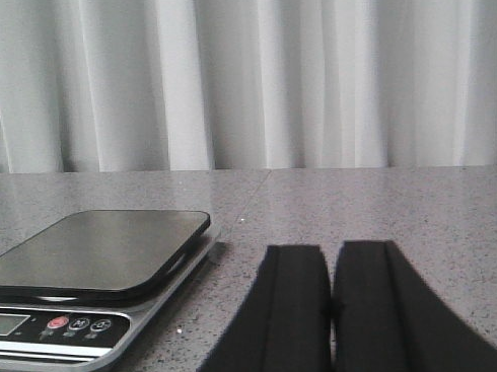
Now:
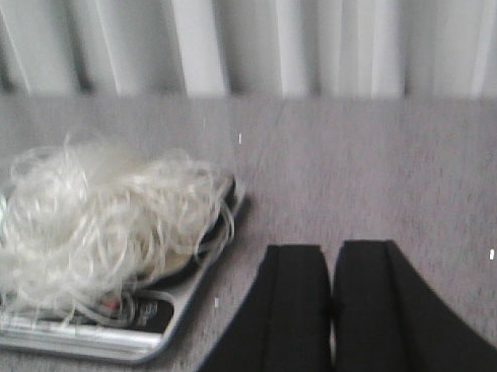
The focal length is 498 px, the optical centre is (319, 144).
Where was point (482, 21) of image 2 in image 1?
[457, 92]
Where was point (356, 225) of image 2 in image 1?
hidden
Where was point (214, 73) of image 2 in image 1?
[198, 148]
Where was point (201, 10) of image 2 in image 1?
[188, 86]
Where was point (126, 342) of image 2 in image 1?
[68, 355]
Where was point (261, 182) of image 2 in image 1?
[238, 233]
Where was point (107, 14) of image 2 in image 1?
[97, 92]
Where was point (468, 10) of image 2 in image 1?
[442, 83]
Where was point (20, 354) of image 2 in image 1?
out of view
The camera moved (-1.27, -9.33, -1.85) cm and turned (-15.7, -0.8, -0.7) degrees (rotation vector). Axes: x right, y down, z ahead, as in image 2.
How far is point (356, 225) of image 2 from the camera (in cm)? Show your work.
Same point in image 1: hidden, so can't triangulate
Depth ~ 46.1 cm
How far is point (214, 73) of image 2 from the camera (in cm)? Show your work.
Same point in image 1: (198, 148)
Lens distortion: small
Without the rotation = (198, 148) rotated by (15.7, 0.8, 0.7) degrees = (202, 7)
Parallax in y = 7 - 73 = -66 px
Pixels from centre = 7 - 144 = -137 px
Depth = (focal length * move down - pixels from centre * move ahead) / parallax = (498 * (-9.33) - (-137) * (-1.85)) / (-66) = (-4646.34 - 253.45) / (-66) = -4899.79 / (-66) = 74.2 cm
